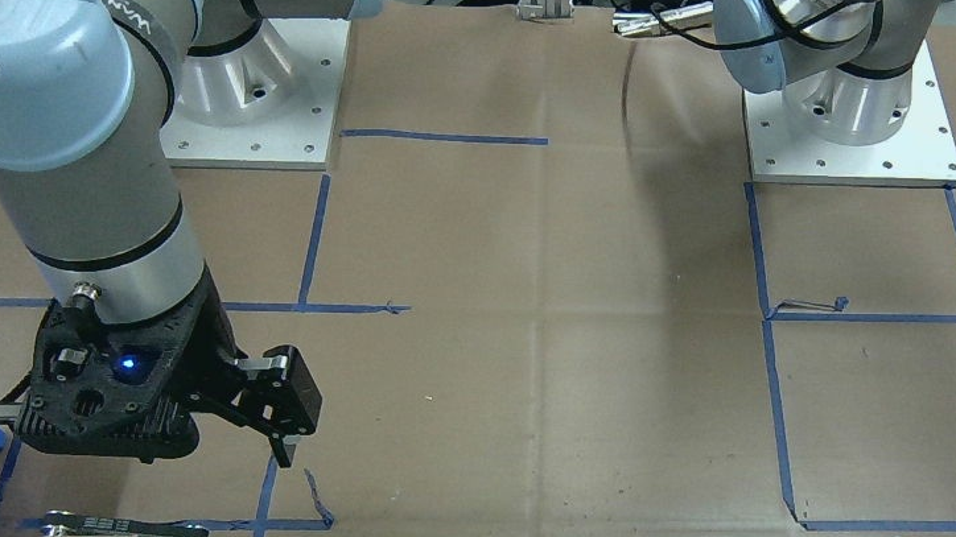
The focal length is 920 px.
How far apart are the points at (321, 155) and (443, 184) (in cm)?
14.5
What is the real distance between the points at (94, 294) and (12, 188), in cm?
6.8
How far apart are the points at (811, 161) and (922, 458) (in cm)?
38.7
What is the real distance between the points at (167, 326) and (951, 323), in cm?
78.6
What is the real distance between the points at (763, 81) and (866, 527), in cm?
45.1
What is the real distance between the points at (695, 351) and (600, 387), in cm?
10.8
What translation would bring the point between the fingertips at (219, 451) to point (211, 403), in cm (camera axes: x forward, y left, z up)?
-7.5, -2.7, 3.5
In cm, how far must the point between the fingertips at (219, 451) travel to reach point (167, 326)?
16.3
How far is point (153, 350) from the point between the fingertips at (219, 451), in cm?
16.8
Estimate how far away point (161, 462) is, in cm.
86.9
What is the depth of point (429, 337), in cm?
94.9
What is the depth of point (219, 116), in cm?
105.2
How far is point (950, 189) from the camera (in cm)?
108.6
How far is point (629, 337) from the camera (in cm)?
96.0
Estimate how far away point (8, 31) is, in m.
0.37
